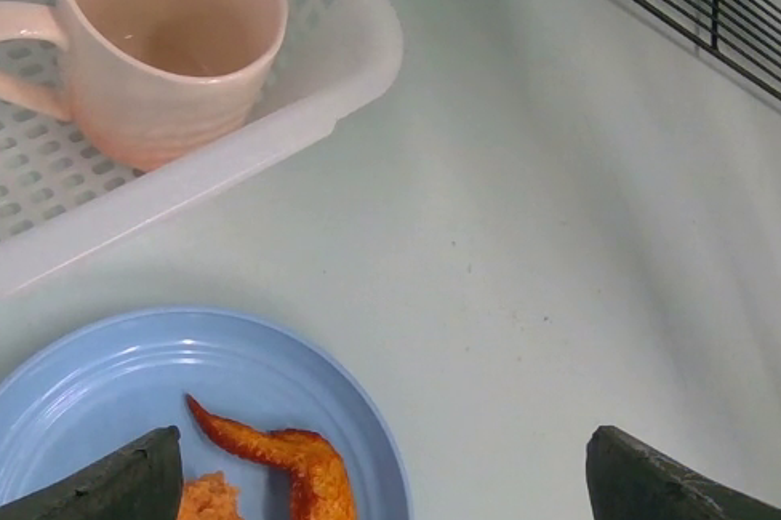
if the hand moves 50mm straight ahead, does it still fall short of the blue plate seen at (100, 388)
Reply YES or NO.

YES

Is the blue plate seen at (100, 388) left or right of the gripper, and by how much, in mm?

left 126mm

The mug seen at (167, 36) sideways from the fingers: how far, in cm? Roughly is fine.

left 11cm

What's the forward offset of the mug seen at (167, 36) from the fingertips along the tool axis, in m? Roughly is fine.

0.27m

